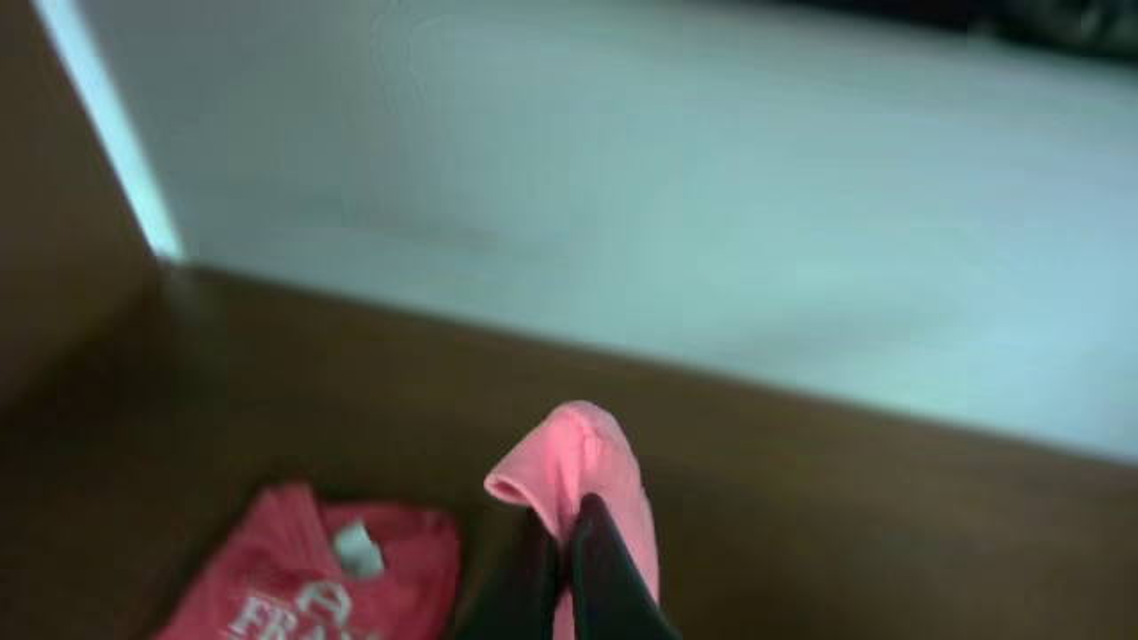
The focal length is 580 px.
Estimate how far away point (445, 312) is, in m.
0.710
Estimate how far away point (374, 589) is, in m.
0.441
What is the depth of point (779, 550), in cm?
55.1
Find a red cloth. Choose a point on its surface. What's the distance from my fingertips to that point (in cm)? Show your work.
Where the fingertips would meet: pixel (564, 526), depth ≈ 9.5 cm
Red cloth: pixel (274, 592), depth ≈ 41.9 cm
Forward = object depth − fingertip depth = 41.9 − 9.5 = 32.4 cm
Right of the fingertips ≈ -21.6 cm
Down from the fingertips ≈ 16.5 cm
Total distance = √(forward² + right² + down²) = √(32.4² + (-21.6)² + 16.5²) = 42.3 cm
